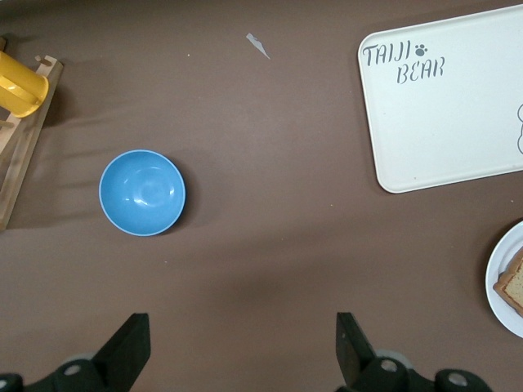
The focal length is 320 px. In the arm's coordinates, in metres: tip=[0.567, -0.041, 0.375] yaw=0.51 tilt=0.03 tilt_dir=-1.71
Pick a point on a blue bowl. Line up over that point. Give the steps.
Blue bowl: at (142, 188)
Going straight down, the gripper lands at: (262, 212)
Error right in the image ≈ -0.196 m
Error up in the image ≈ 0.045 m
Image right, in the arm's axes = (cos(yaw), sin(yaw)) = (cos(0.51), sin(0.51)) = (0.873, 0.488)
Image up, in the arm's axes = (-sin(yaw), cos(yaw)) = (-0.488, 0.873)
Move = error right * image right + error up * image up = -0.196 * (0.873, 0.488) + 0.045 * (-0.488, 0.873) = (-0.193, -0.056) m
Goal = tip + move = (0.567, -0.041) + (-0.193, -0.056) = (0.374, -0.097) m
Distance to move = sqrt((-0.193)^2 + (-0.056)^2) = 0.201 m
Lined up to begin with (within 0.02 m)? 0.201 >= 0.02, so no
